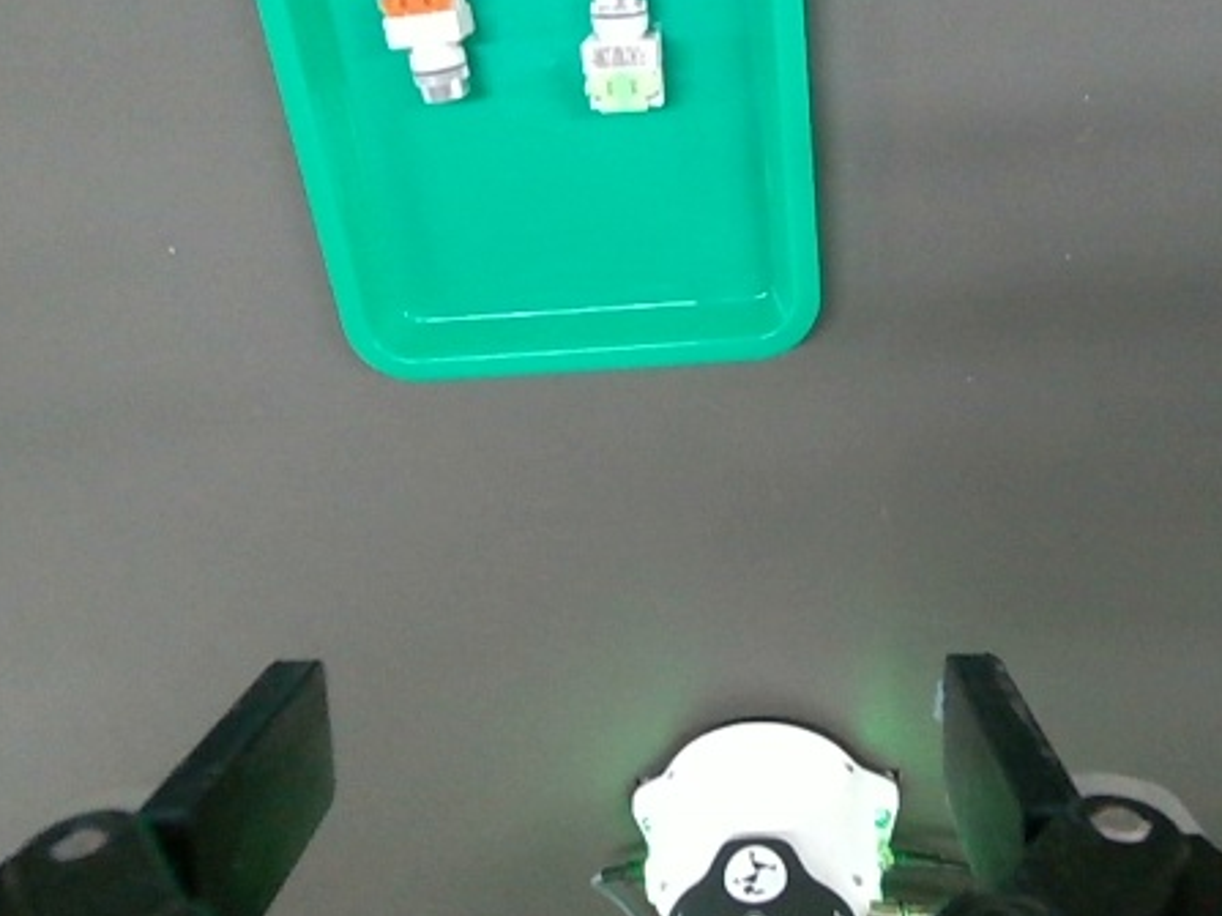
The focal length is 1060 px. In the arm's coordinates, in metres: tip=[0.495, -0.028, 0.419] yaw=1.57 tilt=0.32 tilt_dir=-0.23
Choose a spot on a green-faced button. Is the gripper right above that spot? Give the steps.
Green-faced button: at (621, 58)
Spot straight below the gripper: (746, 131)
Error right in the image ≈ -0.059 m
Error up in the image ≈ 0.043 m
Image right, in the arm's axes = (cos(yaw), sin(yaw)) = (cos(1.57), sin(1.57)) = (0.001, 1.000)
Image up, in the arm's axes = (-sin(yaw), cos(yaw)) = (-1.000, 0.001)
Move = error right × image right + error up × image up = -0.059 × (0.001, 1.000) + 0.043 × (-1.000, 0.001) = (-0.043, -0.059) m
Goal = tip + move = (0.495, -0.028) + (-0.043, -0.059) = (0.452, -0.087) m
Distance to move = √((-0.043)² + (-0.059)²) = 0.073 m
Lined up (within 0.02 m)? 0.073 ≥ 0.02, so no
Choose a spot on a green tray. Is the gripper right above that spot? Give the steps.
Green tray: at (539, 236)
Spot straight below the gripper: (746, 131)
Error right in the image ≈ -0.115 m
Error up in the image ≈ -0.058 m
Image right, in the arm's axes = (cos(yaw), sin(yaw)) = (cos(1.57), sin(1.57)) = (0.001, 1.000)
Image up, in the arm's axes = (-sin(yaw), cos(yaw)) = (-1.000, 0.001)
Move = error right × image right + error up × image up = -0.115 × (0.001, 1.000) + (-0.058) × (-1.000, 0.001) = (0.058, -0.115) m
Goal = tip + move = (0.495, -0.028) + (0.058, -0.115) = (0.553, -0.143) m
Distance to move = √(0.058² + (-0.115)²) = 0.129 m
Lined up (within 0.02 m)? 0.129 ≥ 0.02, so no
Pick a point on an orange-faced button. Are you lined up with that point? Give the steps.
Orange-faced button: at (422, 25)
Spot straight below the gripper: (746, 131)
Error right in the image ≈ -0.156 m
Error up in the image ≈ 0.060 m
Image right, in the arm's axes = (cos(yaw), sin(yaw)) = (cos(1.57), sin(1.57)) = (0.001, 1.000)
Image up, in the arm's axes = (-sin(yaw), cos(yaw)) = (-1.000, 0.001)
Move = error right × image right + error up × image up = -0.156 × (0.001, 1.000) + 0.060 × (-1.000, 0.001) = (-0.060, -0.156) m
Goal = tip + move = (0.495, -0.028) + (-0.060, -0.156) = (0.435, -0.184) m
Distance to move = √((-0.060)² + (-0.156)²) = 0.167 m
Lined up (within 0.02 m)? 0.167 ≥ 0.02, so no
